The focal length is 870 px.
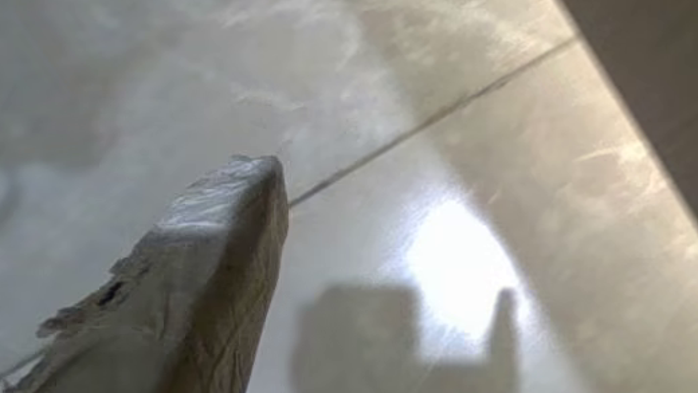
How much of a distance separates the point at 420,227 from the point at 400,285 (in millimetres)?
41

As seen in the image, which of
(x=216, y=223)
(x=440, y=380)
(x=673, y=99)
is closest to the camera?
(x=216, y=223)

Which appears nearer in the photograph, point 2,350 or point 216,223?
point 216,223

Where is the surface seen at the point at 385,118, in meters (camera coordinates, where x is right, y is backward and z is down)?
(0.027, -0.594, -0.052)

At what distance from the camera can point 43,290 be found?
23.82 inches

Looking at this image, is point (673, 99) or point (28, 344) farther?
point (28, 344)

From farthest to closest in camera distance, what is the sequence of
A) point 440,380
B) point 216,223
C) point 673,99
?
1. point 440,380
2. point 673,99
3. point 216,223

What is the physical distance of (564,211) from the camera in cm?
57.4

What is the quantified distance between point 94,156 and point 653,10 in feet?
1.36

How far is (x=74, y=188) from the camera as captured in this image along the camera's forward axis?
61.0 centimetres

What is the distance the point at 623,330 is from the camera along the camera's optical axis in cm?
56.1

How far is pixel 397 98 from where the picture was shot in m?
0.59

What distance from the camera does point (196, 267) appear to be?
0.10 metres

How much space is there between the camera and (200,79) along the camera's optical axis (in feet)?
2.00

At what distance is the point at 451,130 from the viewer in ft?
1.93

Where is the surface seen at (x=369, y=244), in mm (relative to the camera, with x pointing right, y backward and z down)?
(16, -586, 32)

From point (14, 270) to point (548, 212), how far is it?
0.35m

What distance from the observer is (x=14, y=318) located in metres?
0.60

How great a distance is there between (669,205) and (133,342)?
53.5cm

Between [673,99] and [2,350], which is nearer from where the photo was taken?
[673,99]

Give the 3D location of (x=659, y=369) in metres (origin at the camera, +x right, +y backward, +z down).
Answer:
(0.210, -0.556, 0.118)

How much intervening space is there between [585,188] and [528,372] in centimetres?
13.1

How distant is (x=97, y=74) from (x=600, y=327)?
37.4 cm
